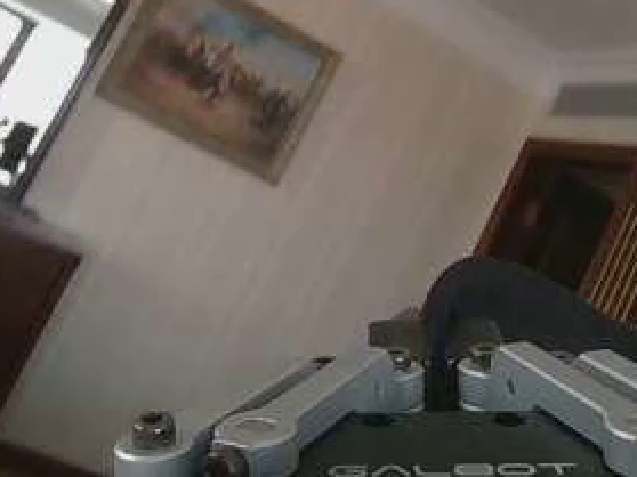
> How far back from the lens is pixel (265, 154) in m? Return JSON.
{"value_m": 3.65}
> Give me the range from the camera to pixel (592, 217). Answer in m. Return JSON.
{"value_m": 3.42}
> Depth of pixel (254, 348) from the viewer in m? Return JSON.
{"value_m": 3.76}
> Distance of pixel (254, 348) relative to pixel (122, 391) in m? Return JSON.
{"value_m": 0.54}
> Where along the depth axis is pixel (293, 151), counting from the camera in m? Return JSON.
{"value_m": 3.69}
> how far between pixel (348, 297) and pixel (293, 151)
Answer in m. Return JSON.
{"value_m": 0.67}
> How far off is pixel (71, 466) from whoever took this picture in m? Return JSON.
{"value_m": 3.55}
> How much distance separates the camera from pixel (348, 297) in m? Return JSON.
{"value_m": 3.86}
